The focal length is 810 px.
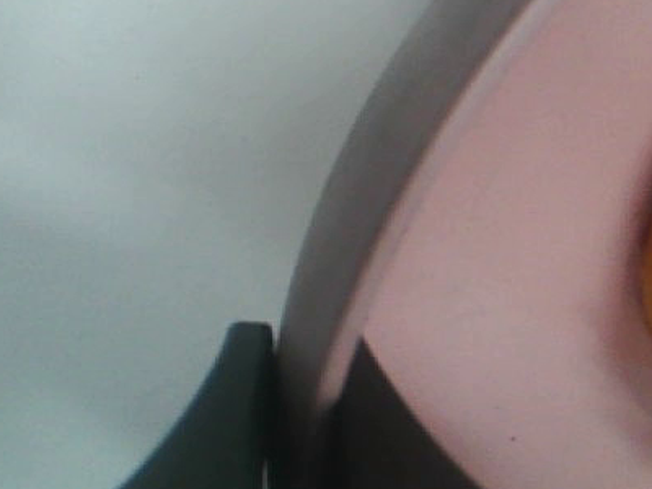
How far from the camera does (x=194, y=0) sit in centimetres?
17.7

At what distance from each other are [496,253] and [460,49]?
0.06m

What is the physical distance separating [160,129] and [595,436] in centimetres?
11.2

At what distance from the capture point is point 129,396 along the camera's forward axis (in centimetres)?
21.5

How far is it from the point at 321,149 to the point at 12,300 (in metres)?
0.08

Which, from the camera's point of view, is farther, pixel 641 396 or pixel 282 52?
pixel 282 52

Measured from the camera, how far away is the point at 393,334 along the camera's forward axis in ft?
0.41

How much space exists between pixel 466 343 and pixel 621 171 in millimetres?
40

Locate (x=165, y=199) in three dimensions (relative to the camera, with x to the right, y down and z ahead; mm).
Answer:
(-39, -11, 195)

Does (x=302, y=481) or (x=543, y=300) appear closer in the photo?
(x=302, y=481)

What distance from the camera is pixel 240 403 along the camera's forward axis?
93mm

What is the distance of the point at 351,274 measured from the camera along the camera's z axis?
0.09 metres

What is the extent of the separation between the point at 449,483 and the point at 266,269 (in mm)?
140

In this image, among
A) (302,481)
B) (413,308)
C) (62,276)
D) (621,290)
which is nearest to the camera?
(302,481)

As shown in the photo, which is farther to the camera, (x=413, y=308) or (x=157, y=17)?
(x=157, y=17)

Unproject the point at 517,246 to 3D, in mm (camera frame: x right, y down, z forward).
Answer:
(32, 0, 138)

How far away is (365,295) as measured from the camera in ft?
0.30

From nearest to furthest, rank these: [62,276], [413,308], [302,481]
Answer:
[302,481] → [413,308] → [62,276]

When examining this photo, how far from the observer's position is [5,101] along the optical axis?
0.550 feet

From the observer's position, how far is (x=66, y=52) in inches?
6.65

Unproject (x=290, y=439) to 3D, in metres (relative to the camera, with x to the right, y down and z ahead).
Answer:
(-0.004, 0.023, 0.099)

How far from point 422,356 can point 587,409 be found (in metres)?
0.05

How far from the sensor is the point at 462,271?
0.13 metres
